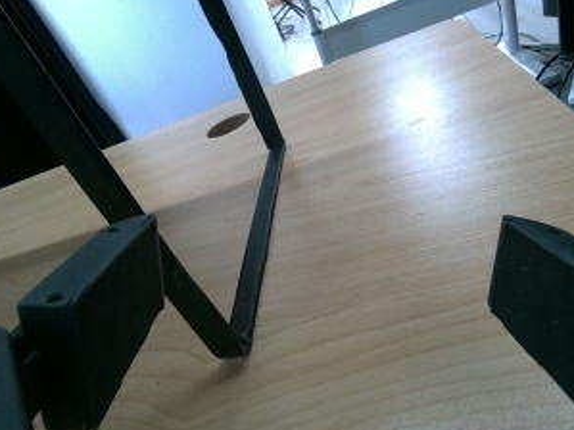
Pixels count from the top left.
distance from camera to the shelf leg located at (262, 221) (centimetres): 25
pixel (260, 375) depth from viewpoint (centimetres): 16
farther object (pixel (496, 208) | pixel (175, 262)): pixel (496, 208)
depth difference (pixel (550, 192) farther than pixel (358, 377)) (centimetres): 3
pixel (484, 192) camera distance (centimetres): 20
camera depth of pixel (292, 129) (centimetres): 35
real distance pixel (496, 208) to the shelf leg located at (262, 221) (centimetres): 13
